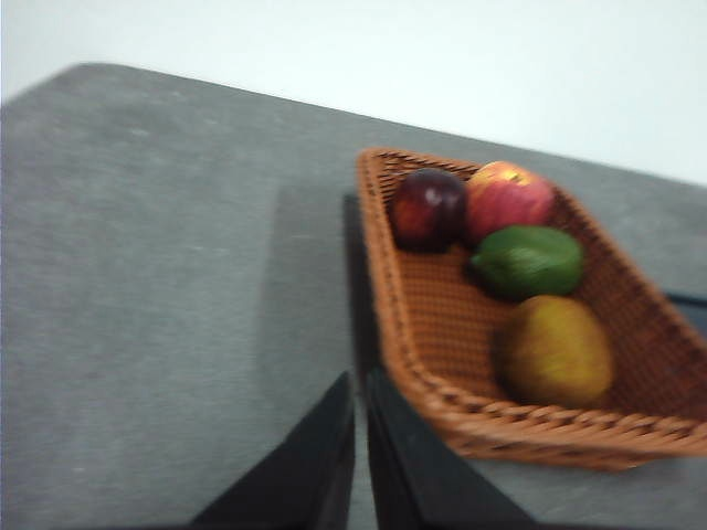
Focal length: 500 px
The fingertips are 4.7 inches off the table.
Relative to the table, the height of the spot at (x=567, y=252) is 2.2 inches.
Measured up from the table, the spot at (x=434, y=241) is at 1.0 inches.
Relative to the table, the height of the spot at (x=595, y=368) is 1.9 inches.
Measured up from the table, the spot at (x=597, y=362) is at 1.9 inches.
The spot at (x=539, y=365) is 1.5 inches above the table.
